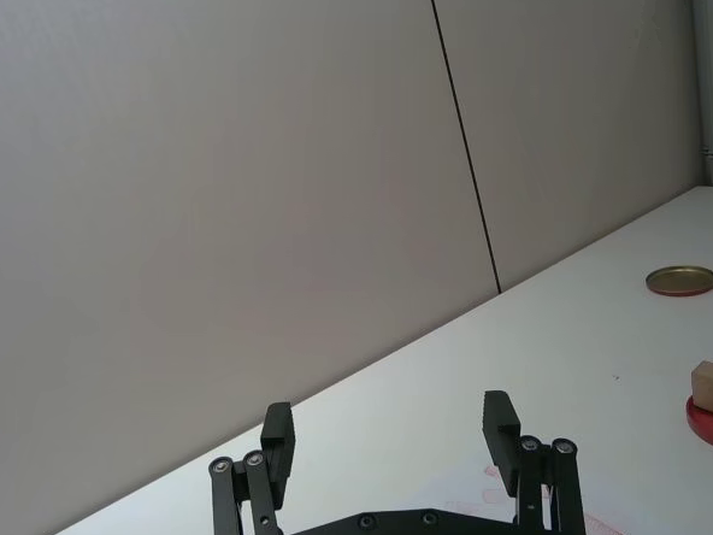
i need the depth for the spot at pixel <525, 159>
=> Approximately 59.4 centimeters.
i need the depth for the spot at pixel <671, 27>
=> Approximately 67.3 centimeters.
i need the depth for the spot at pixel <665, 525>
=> Approximately 27.3 centimeters.
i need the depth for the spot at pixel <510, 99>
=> Approximately 57.0 centimeters.
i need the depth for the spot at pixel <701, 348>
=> Approximately 40.4 centimeters.
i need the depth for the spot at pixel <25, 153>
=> Approximately 37.5 centimeters.
